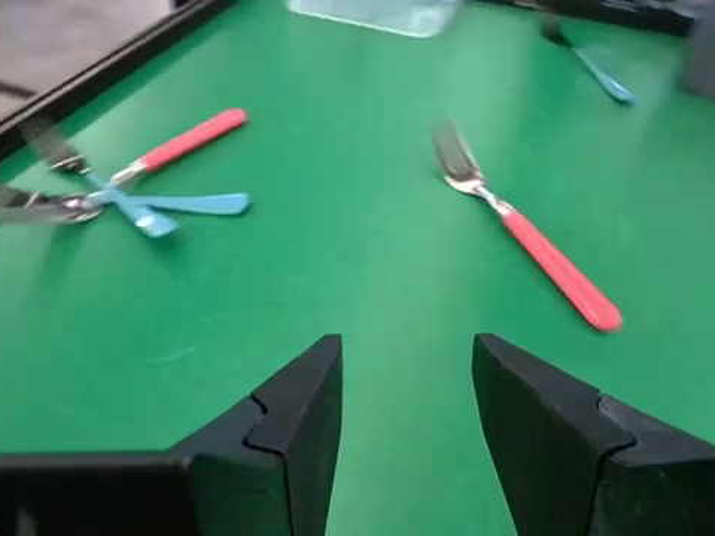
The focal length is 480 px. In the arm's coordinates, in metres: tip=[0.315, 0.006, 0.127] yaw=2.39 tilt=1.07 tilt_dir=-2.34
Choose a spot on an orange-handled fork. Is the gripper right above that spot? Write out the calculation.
Orange-handled fork: pixel (465, 177)
Spot straight below the gripper: (379, 518)
Error right in the image ≈ 0.068 m
Error up in the image ≈ 0.229 m
Image right, in the arm's axes = (cos(yaw), sin(yaw)) = (cos(2.39), sin(2.39)) = (-0.731, 0.683)
Image up, in the arm's axes = (-sin(yaw), cos(yaw)) = (-0.683, -0.731)
Move = error right * image right + error up * image up = 0.068 * (-0.731, 0.683) + 0.229 * (-0.683, -0.731) = (-0.206, -0.121) m
New position = tip + move = (0.315, 0.006) + (-0.206, -0.121) = (0.109, -0.115) m
Length of the move = sqrt((-0.206)^2 + (-0.121)^2) = 0.239 m
Lined up (within 0.02 m)? 0.239 >= 0.02, so no
